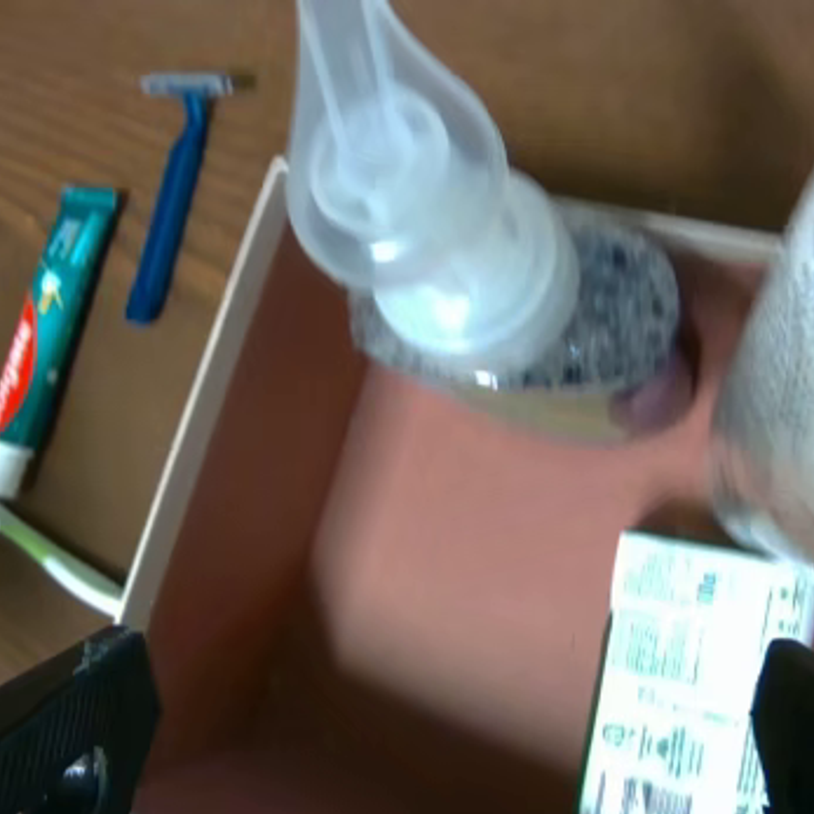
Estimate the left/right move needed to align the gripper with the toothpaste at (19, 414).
18.5 cm left

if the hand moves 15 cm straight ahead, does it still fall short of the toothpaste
yes

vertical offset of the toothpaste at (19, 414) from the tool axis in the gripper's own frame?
6.3 cm down

